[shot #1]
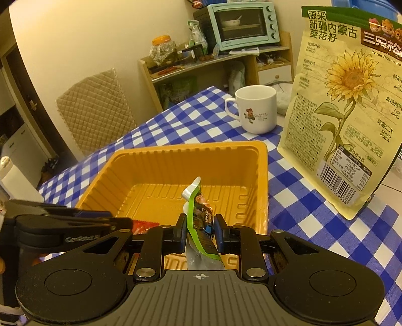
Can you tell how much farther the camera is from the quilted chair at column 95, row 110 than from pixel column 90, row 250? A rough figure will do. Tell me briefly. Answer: It's 35 inches farther away.
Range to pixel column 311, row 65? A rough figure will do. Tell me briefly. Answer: 8 inches.
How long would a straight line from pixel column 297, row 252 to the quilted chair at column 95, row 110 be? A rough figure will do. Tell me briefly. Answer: Looks like 47 inches.
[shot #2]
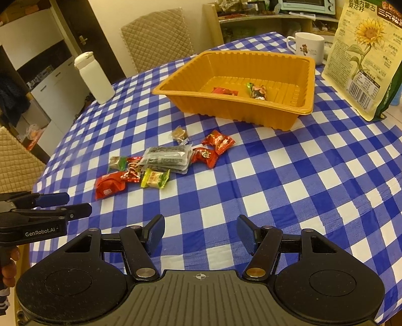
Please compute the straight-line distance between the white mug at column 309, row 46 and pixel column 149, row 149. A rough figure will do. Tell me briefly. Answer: approx 18 inches
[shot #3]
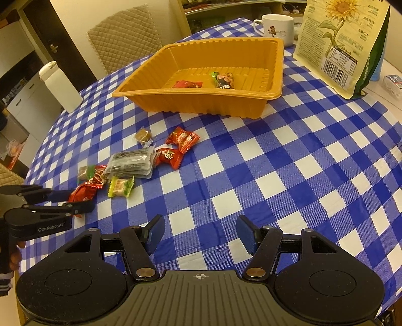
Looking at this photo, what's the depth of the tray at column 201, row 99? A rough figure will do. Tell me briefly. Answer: I'd estimate 10 inches.
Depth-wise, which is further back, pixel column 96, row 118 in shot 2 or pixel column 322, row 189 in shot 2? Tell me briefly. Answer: Pixel column 96, row 118 in shot 2 is farther.
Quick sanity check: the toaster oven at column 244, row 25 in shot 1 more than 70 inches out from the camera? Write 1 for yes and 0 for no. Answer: 0
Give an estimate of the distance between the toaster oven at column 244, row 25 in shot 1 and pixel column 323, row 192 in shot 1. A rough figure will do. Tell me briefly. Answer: Approximately 43 inches.
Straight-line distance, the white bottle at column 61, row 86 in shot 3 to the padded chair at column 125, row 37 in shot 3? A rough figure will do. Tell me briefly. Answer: ~31 inches
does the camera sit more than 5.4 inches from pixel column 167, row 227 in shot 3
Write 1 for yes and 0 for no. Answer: 1
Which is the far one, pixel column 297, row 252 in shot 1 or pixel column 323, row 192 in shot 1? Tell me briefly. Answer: My answer is pixel column 323, row 192 in shot 1.
